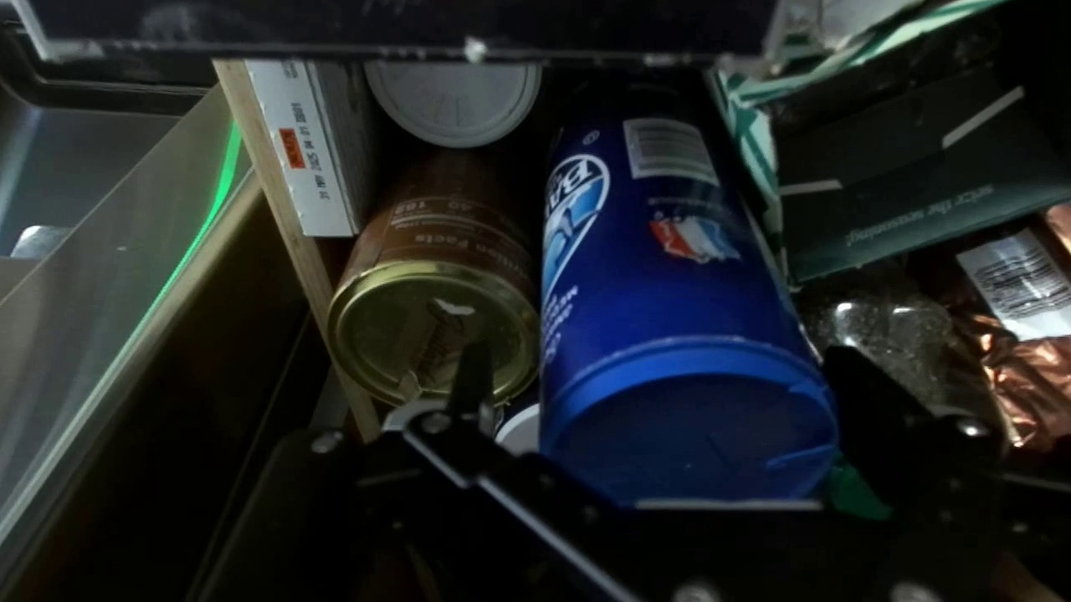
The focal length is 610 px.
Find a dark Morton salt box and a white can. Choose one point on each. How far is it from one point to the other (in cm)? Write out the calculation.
Dark Morton salt box: pixel (931, 165), depth ~ 19.2 cm
White can: pixel (458, 103), depth ~ 23.6 cm
Gap in the image plane ~ 15.8 cm
Depth gap = 23.6 - 19.2 = 4.4 cm
Distance = sqrt(gap in the image plane**2 + depth gap**2) = sqrt(15.8**2 + 4.4**2) = 16.4 cm
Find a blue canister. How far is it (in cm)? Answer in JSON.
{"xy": [686, 415], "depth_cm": 13.7}
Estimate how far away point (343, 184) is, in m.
0.218
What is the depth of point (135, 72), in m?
0.464
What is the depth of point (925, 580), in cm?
7.1
